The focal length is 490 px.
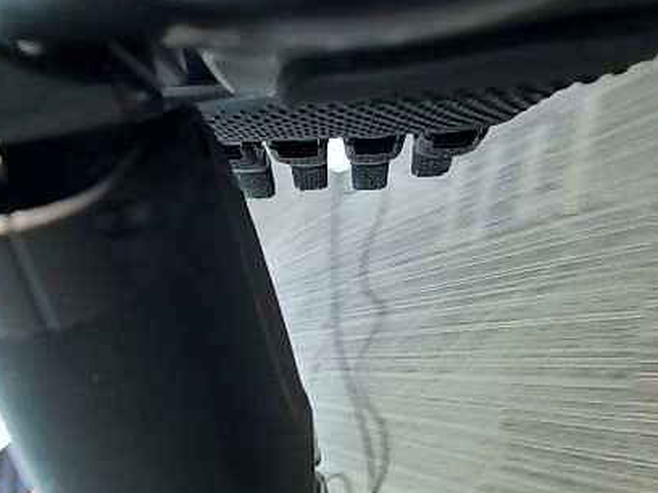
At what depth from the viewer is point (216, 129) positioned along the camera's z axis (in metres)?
0.074

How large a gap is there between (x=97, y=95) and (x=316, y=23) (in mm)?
21

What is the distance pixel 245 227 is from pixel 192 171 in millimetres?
10

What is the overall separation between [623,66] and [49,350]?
0.218ft

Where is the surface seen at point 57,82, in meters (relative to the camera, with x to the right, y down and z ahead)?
(-0.024, -0.014, 0.044)

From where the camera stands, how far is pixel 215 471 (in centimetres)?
5.9

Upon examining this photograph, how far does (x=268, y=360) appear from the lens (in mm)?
65

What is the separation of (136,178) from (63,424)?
0.028 metres

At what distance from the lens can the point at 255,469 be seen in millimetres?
64

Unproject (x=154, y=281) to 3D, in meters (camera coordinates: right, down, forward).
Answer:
(-0.018, 0.004, 0.049)

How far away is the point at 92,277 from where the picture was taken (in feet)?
0.153

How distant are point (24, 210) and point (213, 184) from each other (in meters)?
0.019

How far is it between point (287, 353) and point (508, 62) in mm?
49

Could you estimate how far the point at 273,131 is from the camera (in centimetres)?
7.7

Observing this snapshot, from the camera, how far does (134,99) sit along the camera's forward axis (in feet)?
0.152

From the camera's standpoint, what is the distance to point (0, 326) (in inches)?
1.88

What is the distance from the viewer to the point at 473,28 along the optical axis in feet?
0.159

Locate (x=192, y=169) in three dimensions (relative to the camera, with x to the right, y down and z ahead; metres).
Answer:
(-0.015, -0.008, 0.054)
